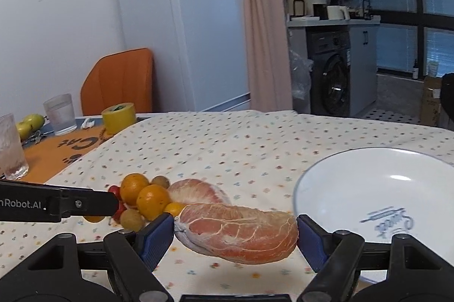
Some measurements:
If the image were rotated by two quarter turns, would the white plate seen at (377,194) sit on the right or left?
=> left
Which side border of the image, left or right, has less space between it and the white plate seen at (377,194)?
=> right
